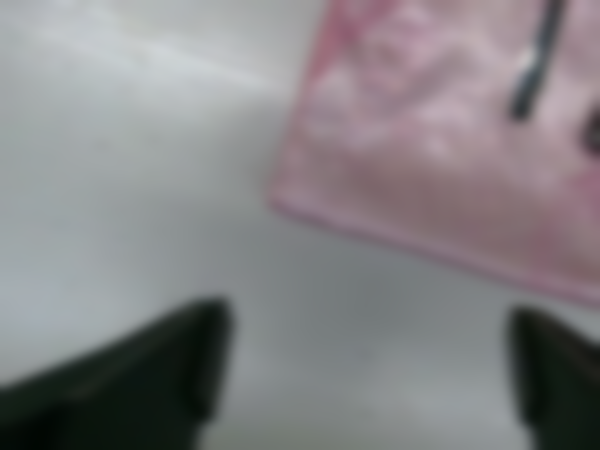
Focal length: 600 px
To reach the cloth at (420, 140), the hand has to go right.
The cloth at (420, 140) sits 342 millimetres from the camera.
